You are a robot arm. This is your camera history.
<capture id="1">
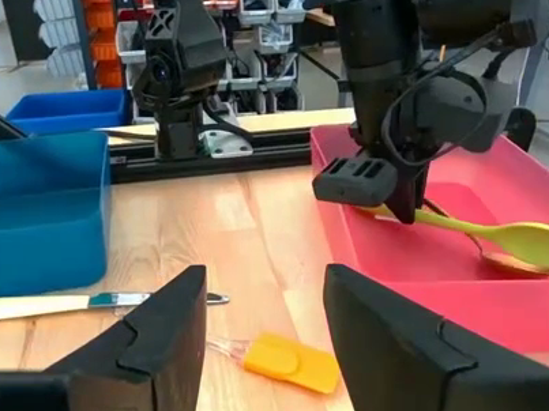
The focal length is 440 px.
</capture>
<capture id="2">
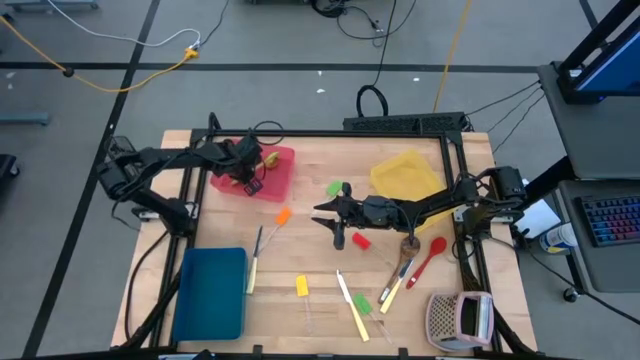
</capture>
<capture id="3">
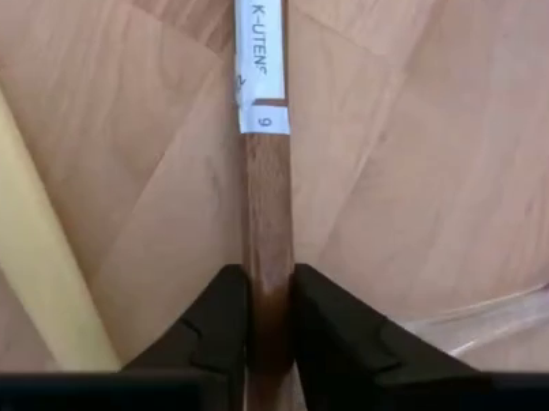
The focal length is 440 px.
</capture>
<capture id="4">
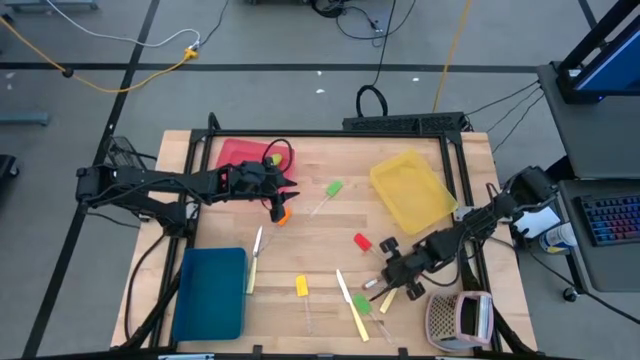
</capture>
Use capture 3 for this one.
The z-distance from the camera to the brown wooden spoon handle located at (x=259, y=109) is 95mm.
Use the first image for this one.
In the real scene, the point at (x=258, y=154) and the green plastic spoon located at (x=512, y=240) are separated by 274mm, point to point.
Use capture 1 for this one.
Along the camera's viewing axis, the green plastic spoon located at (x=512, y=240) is 365mm out.
